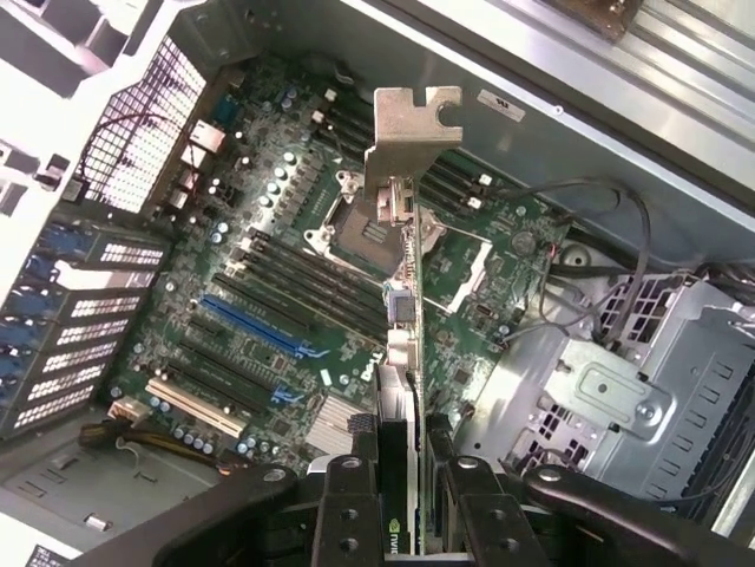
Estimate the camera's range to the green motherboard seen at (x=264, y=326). 38.6 cm
